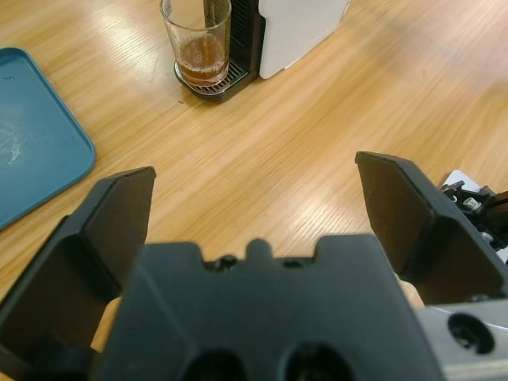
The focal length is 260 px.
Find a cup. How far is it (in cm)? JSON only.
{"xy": [195, 9], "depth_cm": 31.0}
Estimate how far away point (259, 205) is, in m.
0.32
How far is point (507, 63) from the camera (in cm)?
44.4
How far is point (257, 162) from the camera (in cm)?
33.5
